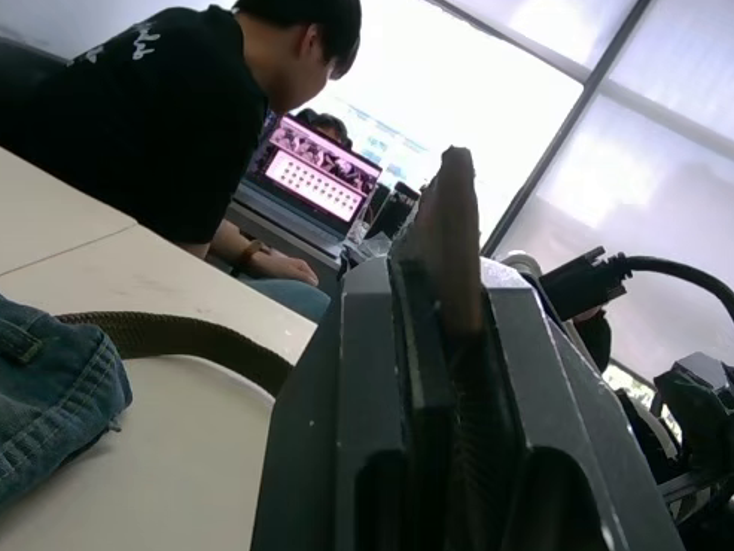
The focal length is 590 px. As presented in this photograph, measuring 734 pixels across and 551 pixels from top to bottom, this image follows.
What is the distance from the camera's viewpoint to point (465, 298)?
6.9cm

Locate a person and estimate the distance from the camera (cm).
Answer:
(191,112), 86.3 cm

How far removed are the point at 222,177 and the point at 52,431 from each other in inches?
28.01

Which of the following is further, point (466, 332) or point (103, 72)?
point (103, 72)

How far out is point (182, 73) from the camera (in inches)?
33.72

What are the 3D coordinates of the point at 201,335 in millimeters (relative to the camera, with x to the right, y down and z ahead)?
(-115, 42, 409)

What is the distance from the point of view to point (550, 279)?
0.215 m

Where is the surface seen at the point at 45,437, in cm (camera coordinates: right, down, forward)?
(-12.9, 6.5, 23.5)

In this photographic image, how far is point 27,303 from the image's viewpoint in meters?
0.353

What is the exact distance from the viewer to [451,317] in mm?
69

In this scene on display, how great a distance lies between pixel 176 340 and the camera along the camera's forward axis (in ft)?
1.288

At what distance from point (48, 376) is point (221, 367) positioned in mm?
167

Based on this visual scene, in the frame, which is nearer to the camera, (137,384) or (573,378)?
(573,378)

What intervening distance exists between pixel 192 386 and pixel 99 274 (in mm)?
134

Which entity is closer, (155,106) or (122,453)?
(122,453)

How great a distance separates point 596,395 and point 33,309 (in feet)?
0.988

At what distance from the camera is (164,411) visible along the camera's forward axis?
34.1cm

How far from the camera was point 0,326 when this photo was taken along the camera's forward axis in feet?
0.896
